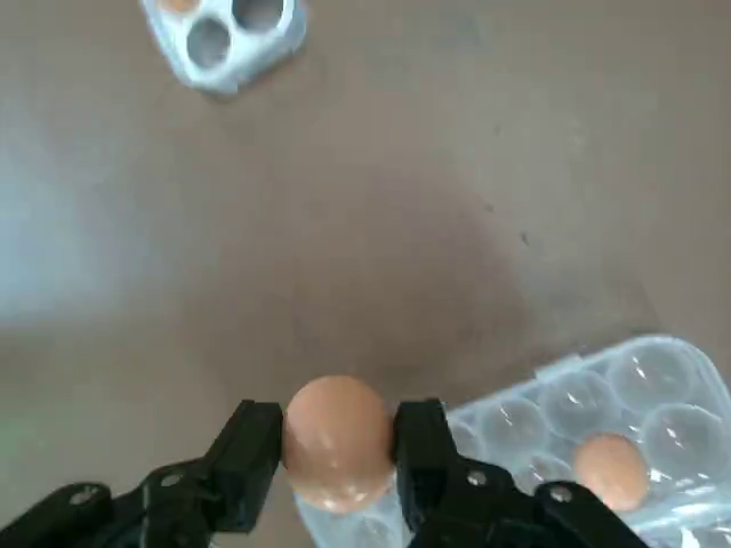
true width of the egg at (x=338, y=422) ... 30 mm
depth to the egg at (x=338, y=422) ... 122 mm
